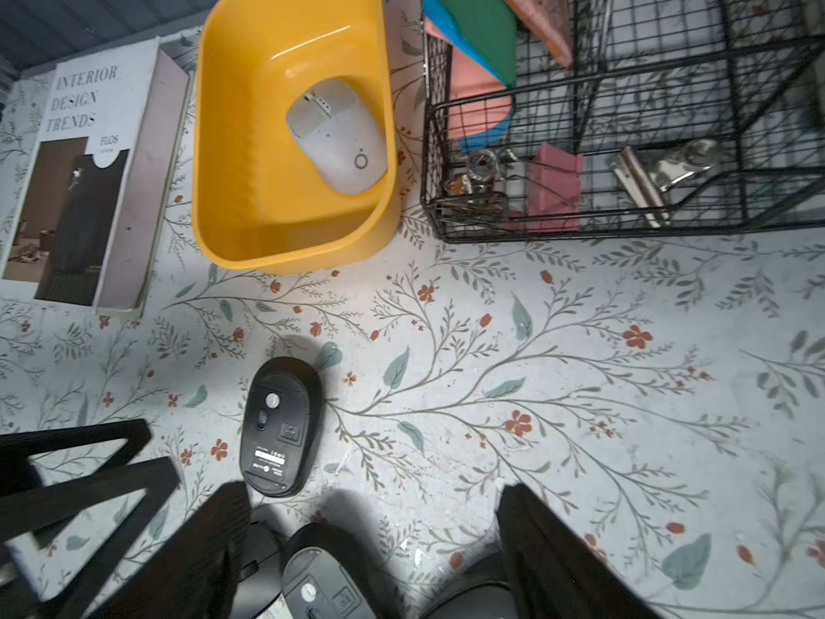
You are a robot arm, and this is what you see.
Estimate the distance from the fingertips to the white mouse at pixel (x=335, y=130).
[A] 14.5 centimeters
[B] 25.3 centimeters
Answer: B
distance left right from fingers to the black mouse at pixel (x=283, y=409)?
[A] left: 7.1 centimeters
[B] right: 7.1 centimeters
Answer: A
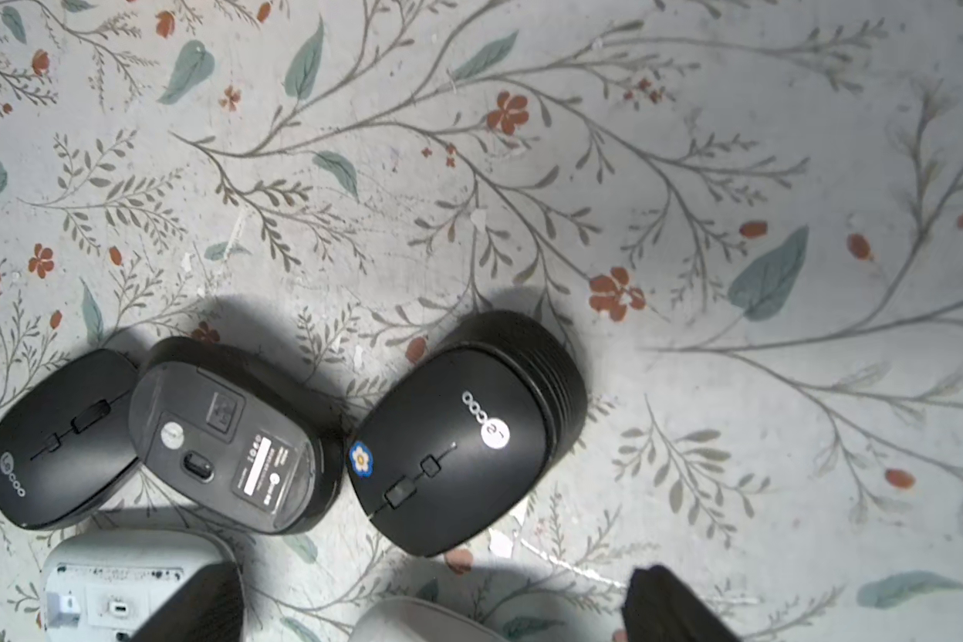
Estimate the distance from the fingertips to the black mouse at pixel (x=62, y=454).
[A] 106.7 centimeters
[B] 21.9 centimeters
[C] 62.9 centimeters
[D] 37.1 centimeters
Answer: B
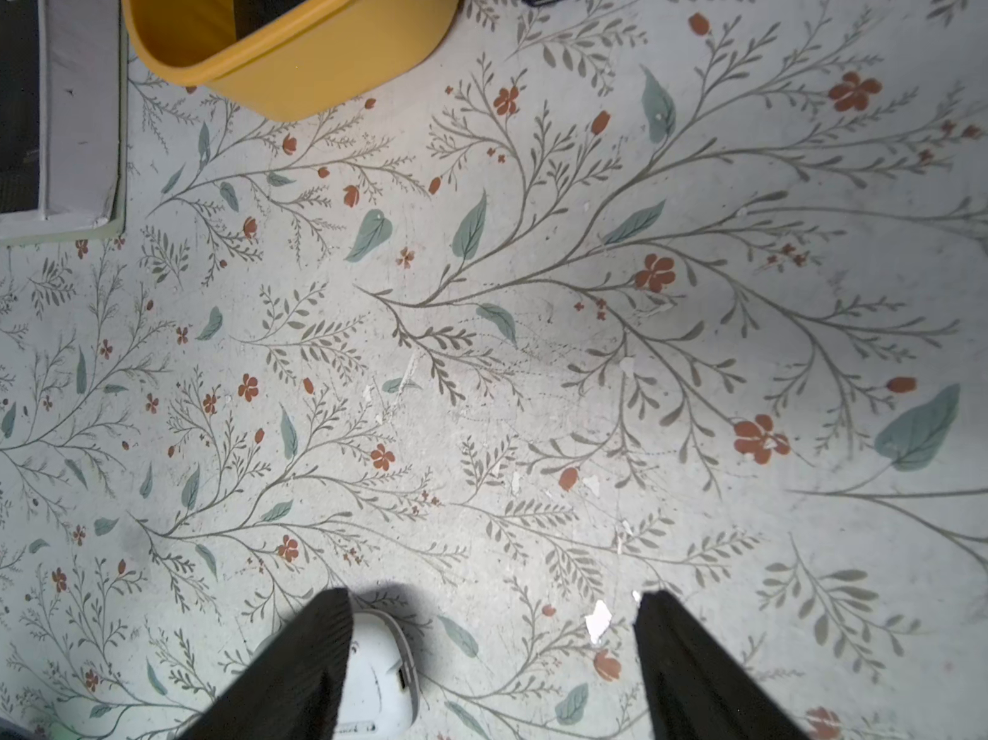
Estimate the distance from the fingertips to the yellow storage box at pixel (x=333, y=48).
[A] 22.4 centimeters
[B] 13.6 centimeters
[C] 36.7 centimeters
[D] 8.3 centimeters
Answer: A
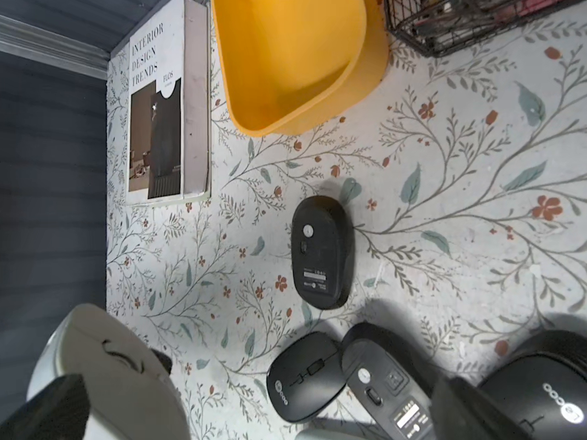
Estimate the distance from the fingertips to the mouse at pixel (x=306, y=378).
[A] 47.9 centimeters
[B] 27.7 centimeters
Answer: B
